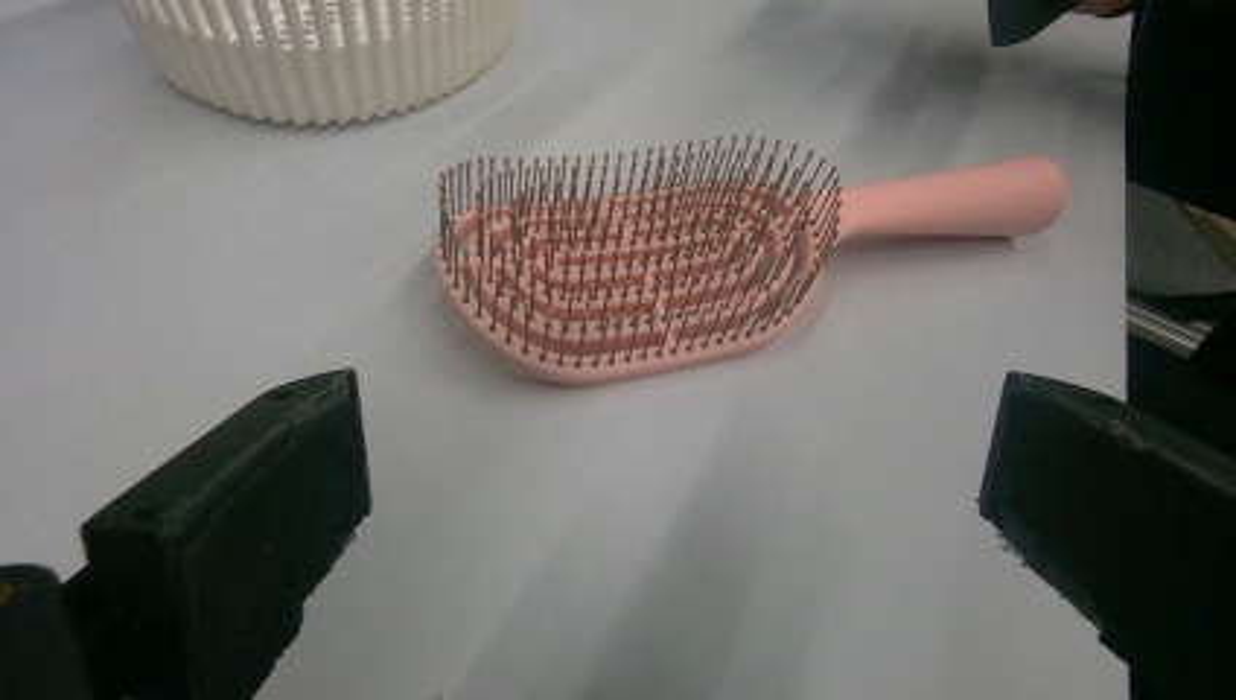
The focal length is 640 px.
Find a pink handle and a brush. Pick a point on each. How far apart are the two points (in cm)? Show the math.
Pink handle: pixel (1001, 196), depth ≈ 22.1 cm
Brush: pixel (634, 261), depth ≈ 19.6 cm
Gap in the image plane ≈ 13.2 cm
Depth gap = 22.1 - 19.6 = 2.5 cm
Total distance = √(gap in the image plane² + depth gap²) = √(13.2² + 2.5²) = 13.4 cm
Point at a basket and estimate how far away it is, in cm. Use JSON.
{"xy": [301, 62], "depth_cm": 20.3}
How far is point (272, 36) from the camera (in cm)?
19.5
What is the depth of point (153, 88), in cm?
22.8
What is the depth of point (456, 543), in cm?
14.7
